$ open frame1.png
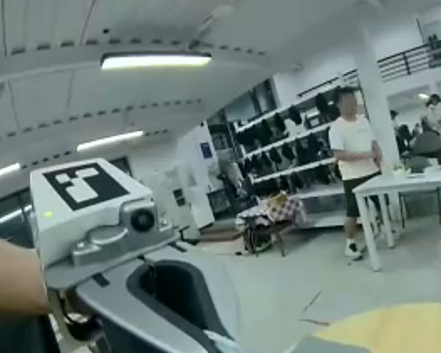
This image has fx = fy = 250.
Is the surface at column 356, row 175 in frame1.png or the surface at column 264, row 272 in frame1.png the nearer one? the surface at column 356, row 175 in frame1.png
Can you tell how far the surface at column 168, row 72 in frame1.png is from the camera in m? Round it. about 4.0 m
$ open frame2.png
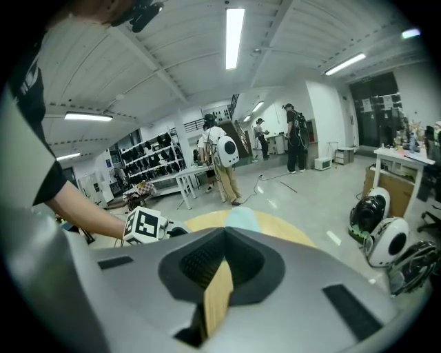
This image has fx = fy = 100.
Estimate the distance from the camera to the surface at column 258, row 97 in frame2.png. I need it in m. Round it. about 3.9 m
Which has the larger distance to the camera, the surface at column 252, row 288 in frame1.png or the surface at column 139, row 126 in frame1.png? the surface at column 139, row 126 in frame1.png
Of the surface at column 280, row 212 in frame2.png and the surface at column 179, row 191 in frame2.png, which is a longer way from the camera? the surface at column 179, row 191 in frame2.png
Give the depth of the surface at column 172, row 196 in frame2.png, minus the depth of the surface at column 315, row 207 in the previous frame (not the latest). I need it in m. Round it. -0.9 m
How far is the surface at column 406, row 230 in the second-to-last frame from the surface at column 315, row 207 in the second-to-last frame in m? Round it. about 1.7 m
